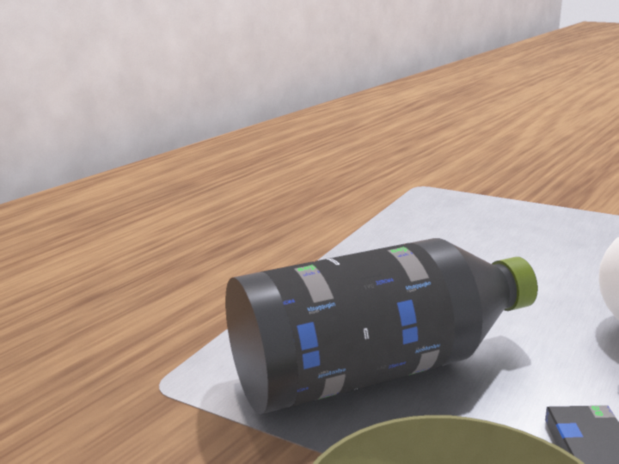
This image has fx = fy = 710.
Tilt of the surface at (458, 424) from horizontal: 75 deg
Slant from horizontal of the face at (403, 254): 5 deg
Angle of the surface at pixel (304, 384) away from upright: 12 deg
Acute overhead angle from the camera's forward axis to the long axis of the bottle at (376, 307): 68 deg
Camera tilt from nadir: 67 deg
